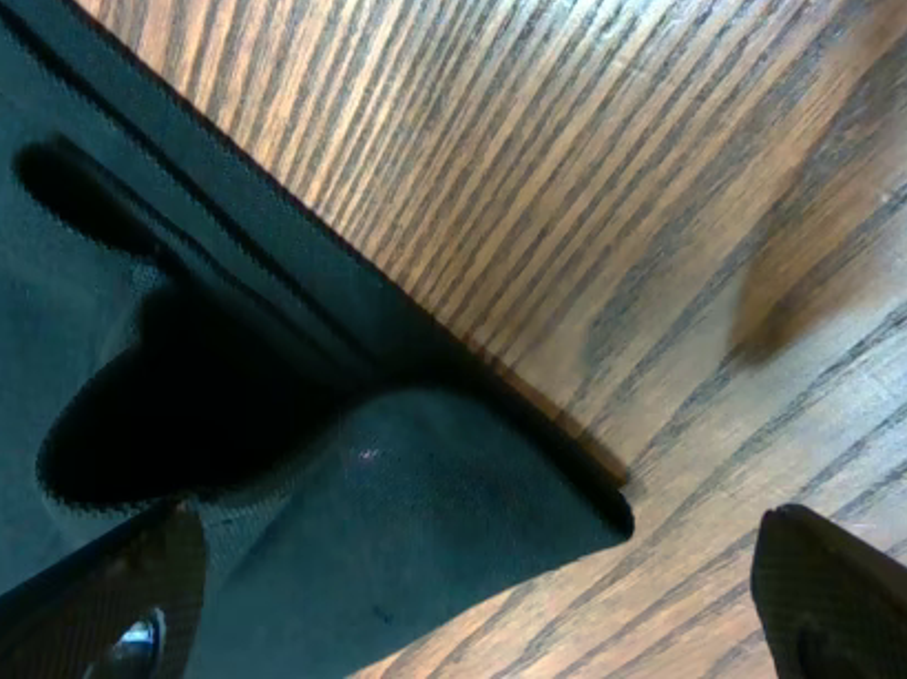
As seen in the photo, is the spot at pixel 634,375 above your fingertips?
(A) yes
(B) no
(A) yes
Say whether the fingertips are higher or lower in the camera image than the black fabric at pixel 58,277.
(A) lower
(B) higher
(A) lower
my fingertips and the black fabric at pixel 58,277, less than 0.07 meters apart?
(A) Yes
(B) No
(B) No
